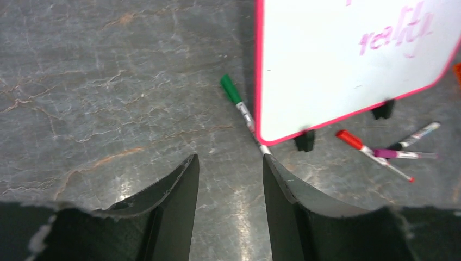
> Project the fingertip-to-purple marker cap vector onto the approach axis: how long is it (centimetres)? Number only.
10.8
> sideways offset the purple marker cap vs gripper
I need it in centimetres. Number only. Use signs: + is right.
+21.6
